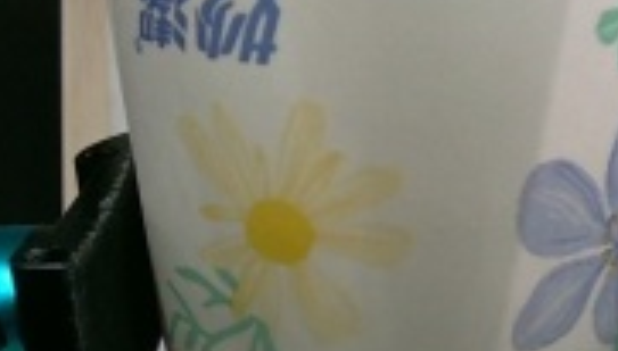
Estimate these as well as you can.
Estimate the real-world distance between the point at (x=397, y=287) and the point at (x=189, y=25). Reply in plain English.
Answer: As the crow flies, the point at (x=397, y=287) to the point at (x=189, y=25) is 32 millimeters.
Tell me the distance from the viewpoint to the point at (x=49, y=117). Reply in plain English.
Answer: The point at (x=49, y=117) sits 333 millimeters from the camera.
Length of the straight line joining the point at (x=274, y=63) and the point at (x=257, y=107)? Reply in plain English.
Answer: The distance from the point at (x=274, y=63) to the point at (x=257, y=107) is 5 millimeters.
Distance of the point at (x=189, y=25) from camera < 140 millimeters? (yes/no)
Answer: yes
Along the viewing direction, how far away is the point at (x=397, y=287)? Reply in plain English.
Answer: The depth at the point at (x=397, y=287) is 72 millimeters.
Report the depth value at the point at (x=257, y=107). Reply in plain English.
Answer: The image puts the point at (x=257, y=107) at a depth of 69 millimeters.
How far away does the point at (x=343, y=192) sit from the point where this was shot? Reply in plain English.
Answer: The range from the camera to the point at (x=343, y=192) is 69 millimeters.
